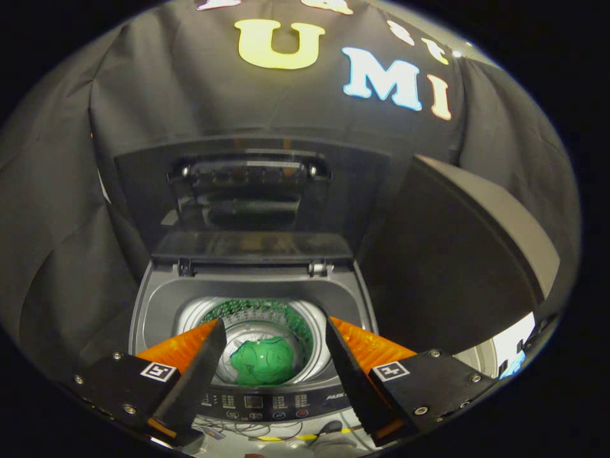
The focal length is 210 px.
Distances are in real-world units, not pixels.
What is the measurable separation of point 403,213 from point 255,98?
1.909ft

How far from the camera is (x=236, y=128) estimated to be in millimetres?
573

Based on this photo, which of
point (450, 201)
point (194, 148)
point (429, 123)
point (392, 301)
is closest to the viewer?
point (194, 148)

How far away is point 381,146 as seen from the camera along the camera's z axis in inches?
29.56

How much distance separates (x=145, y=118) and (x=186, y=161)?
0.488 metres

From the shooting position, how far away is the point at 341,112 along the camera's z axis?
0.637 m

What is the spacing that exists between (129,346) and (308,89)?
0.893 meters

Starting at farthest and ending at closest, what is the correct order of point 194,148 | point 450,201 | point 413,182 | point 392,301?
point 392,301 → point 413,182 → point 450,201 → point 194,148

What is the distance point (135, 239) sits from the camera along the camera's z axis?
606mm

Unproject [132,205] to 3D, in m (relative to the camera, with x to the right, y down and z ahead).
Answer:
(-0.244, -0.042, 0.221)

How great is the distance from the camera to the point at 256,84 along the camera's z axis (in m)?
0.497

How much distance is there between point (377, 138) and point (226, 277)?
30.62 inches

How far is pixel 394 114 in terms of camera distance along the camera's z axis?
66.2 cm

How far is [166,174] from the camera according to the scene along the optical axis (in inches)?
8.18

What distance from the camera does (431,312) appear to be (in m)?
0.240

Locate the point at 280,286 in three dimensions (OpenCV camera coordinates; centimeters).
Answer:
(-4.0, 11.1, 33.7)

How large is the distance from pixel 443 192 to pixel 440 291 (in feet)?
0.501

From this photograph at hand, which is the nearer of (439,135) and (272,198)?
(272,198)

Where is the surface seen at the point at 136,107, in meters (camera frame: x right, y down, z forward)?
(-0.484, -0.437, 0.355)

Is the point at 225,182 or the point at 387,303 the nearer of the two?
the point at 225,182

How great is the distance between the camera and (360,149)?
232 mm

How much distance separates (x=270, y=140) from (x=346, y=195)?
12.6 cm

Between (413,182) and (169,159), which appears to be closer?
(169,159)
